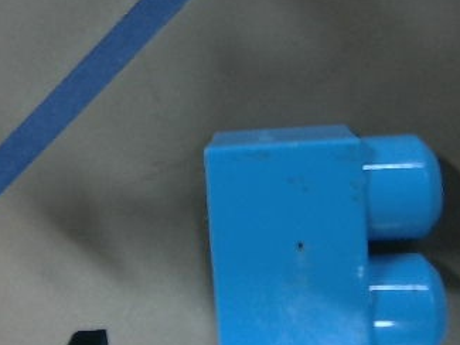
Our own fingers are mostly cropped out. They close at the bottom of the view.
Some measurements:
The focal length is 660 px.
### For alignment with the blue block, how should the TCP move sideways and vertically in the tool frame?
0.0 cm to the left, 0.8 cm up

### I'd like the distance from the camera to the blue block.
15.9 cm

